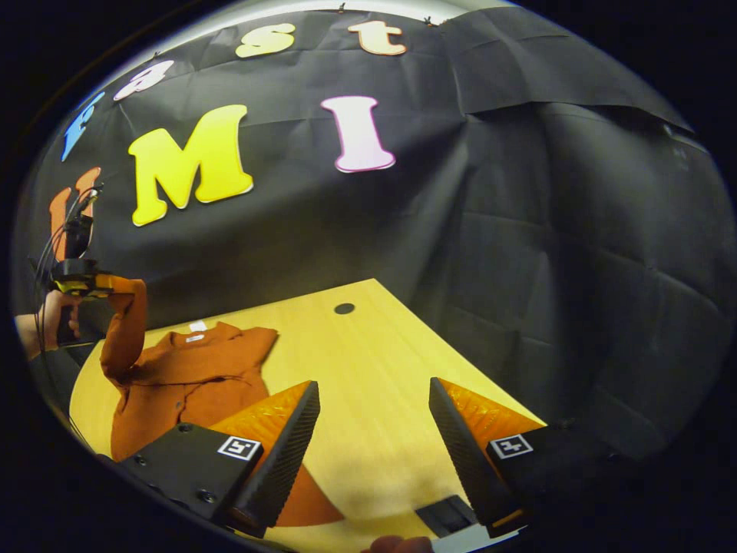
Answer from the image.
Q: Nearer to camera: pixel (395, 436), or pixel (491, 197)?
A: Pixel (395, 436)
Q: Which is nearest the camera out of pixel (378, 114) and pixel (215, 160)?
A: Pixel (215, 160)
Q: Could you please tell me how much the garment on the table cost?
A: I'm afraid I can't tell the garment's price from this photo.
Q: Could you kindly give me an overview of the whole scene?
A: A rust-orange garment lies on a light yellow wooden table, and one of its sleeves is being lifted by a hand-held gripper on the left. Two black and orange gripper jaws reach in from the bottom of the view. Behind the table hangs a creased black sheet decorated with large colourful letters.
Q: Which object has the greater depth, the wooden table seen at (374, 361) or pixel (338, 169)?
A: Pixel (338, 169)
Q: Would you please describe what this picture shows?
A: This is a fisheye view past two gripper jaws of a rust-orange garment on a light wooden table, with colourful letters on a black backdrop behind it.
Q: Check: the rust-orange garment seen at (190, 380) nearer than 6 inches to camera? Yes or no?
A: No
